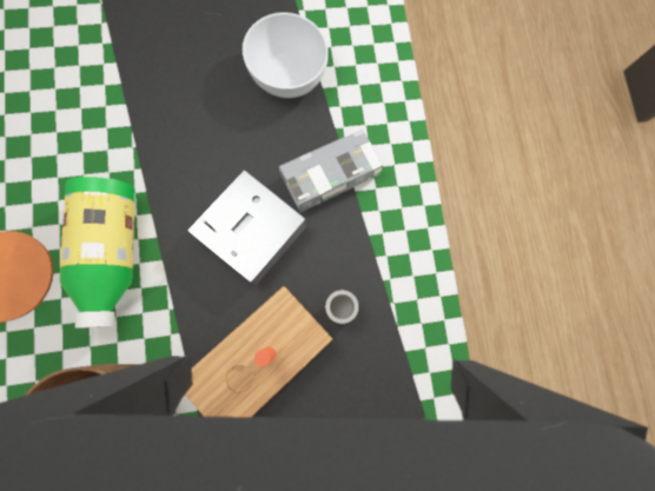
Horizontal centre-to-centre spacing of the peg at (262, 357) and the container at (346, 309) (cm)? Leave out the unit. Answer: 8.1
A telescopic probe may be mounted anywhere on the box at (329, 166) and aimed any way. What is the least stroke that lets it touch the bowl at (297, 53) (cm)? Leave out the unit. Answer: 6.3
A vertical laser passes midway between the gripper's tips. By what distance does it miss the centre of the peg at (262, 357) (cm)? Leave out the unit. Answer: 4.9
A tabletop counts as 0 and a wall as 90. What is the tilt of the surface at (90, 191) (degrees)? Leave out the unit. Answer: 9
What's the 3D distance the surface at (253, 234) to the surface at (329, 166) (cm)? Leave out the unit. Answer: 10.5
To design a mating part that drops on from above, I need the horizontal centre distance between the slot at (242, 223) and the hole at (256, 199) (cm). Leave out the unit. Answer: 2.8
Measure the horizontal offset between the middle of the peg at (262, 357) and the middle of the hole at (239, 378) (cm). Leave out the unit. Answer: 3.3
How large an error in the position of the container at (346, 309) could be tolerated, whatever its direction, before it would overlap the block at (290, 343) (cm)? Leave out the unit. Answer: 1.2
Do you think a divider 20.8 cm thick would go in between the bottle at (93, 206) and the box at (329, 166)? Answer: Nope
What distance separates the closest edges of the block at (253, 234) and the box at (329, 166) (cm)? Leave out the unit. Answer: 0.8
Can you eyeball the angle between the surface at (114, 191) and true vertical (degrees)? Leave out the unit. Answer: 41
